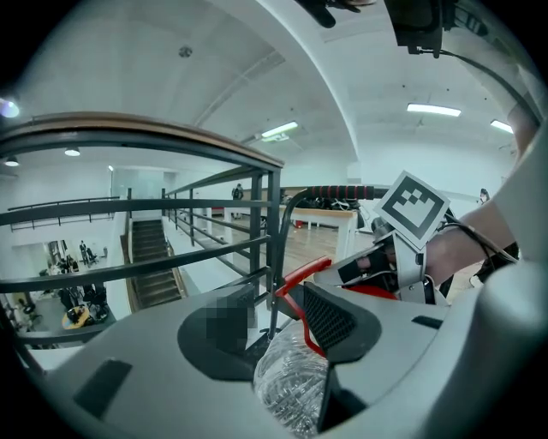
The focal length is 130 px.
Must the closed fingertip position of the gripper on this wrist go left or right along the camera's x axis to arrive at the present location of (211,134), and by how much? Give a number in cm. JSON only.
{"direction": "left", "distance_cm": 23.1}

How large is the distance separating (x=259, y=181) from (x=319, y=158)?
4.232 metres

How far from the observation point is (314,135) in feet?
13.226

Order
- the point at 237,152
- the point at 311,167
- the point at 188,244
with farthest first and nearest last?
1. the point at 311,167
2. the point at 188,244
3. the point at 237,152

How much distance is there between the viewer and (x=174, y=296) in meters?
2.821

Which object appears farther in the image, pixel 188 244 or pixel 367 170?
pixel 367 170

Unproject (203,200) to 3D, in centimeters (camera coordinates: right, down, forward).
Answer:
(-24.9, -6.8, 39.0)

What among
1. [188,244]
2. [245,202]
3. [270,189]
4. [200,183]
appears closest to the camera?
[245,202]

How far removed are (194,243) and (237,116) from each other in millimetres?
3954

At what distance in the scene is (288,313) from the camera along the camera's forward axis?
1.301ft

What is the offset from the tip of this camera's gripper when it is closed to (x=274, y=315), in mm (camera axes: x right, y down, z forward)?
(-26, 306, 322)

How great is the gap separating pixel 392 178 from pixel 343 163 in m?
1.543

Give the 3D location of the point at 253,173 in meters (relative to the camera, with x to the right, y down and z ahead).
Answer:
(-0.155, -0.282, 0.741)

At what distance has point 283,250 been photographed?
1.382 feet

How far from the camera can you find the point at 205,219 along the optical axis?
1.283m

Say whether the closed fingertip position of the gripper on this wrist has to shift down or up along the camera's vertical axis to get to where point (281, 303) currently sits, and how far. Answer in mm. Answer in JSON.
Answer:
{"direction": "down", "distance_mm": 242}

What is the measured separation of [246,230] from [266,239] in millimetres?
230

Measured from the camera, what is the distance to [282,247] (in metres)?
0.419

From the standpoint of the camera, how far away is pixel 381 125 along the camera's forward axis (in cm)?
254.2

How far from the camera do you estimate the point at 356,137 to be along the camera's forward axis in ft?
10.420

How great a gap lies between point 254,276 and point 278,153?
5498 millimetres

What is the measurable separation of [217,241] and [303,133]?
4.461 meters

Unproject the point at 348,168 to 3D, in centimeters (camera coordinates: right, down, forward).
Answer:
(208.1, -156.0, 344.9)

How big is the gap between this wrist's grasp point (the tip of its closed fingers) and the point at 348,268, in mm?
86

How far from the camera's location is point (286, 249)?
220.5 cm

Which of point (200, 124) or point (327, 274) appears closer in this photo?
point (327, 274)

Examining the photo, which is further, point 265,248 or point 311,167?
point 311,167
